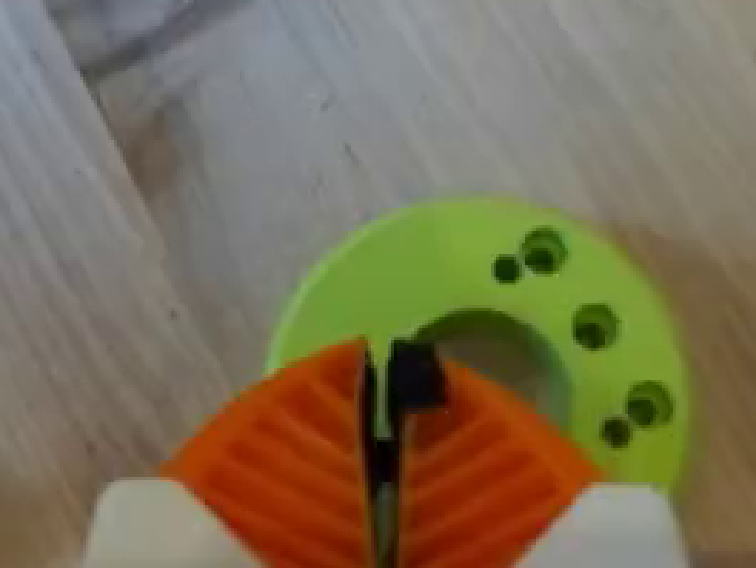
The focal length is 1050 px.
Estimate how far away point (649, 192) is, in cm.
25.3
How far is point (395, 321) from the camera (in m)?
0.226
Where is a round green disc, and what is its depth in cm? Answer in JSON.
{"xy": [472, 264], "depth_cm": 22.9}
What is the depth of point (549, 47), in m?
0.263
